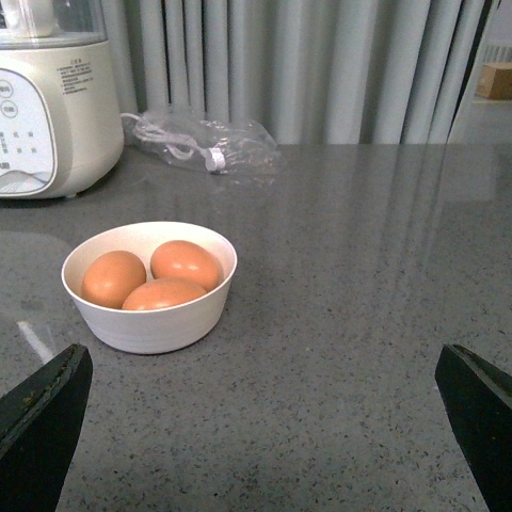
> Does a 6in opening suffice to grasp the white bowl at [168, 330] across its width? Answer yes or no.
Yes
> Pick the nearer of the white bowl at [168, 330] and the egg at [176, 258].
white bowl
